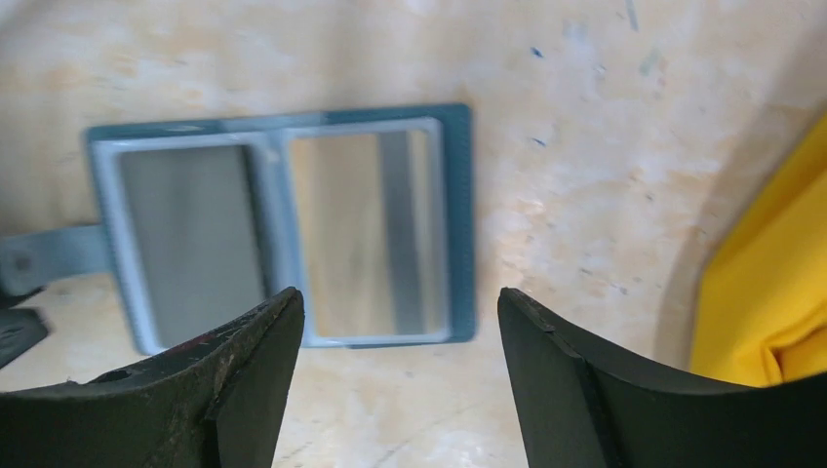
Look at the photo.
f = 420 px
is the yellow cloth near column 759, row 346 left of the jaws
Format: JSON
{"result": false}
